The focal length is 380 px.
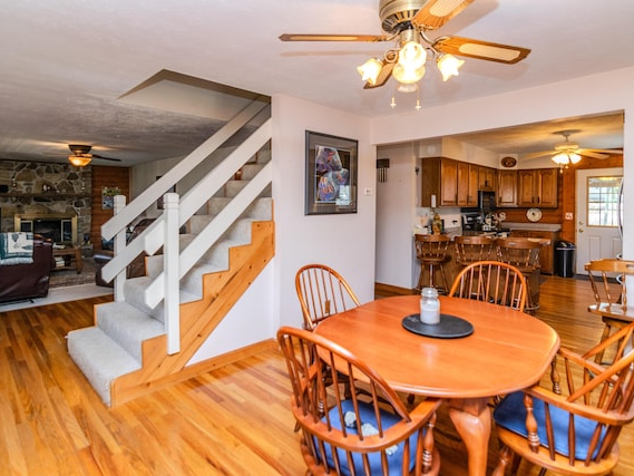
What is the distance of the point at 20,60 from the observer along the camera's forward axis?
269 cm

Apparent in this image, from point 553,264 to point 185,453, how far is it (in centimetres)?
688

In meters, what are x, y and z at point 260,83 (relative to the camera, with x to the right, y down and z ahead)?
(-0.47, -1.28, 3.17)

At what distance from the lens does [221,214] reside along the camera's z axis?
3.17 meters

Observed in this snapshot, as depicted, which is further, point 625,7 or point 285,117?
point 285,117

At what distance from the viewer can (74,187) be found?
896 centimetres

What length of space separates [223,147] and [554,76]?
4.12 meters

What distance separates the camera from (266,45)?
2.43 metres

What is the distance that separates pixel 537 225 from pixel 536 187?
2.38 ft

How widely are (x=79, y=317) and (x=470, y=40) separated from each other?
15.6 feet

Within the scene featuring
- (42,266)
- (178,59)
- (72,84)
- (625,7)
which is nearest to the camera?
(625,7)

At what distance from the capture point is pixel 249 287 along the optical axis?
11.1ft

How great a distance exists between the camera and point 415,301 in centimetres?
236

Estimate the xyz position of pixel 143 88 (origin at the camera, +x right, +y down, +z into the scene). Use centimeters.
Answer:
(-166, -143, 370)

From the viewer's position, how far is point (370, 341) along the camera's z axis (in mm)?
1669

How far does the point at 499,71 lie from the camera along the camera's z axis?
2843mm

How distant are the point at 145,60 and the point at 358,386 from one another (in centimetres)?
269

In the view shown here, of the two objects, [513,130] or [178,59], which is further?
[513,130]

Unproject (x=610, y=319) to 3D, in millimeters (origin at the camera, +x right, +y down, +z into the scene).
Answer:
(2025, 562, 2602)

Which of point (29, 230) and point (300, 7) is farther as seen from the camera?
point (29, 230)

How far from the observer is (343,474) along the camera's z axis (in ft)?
4.11

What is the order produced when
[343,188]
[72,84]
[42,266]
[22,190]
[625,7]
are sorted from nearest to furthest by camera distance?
1. [625,7]
2. [72,84]
3. [343,188]
4. [42,266]
5. [22,190]

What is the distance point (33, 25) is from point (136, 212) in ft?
6.35
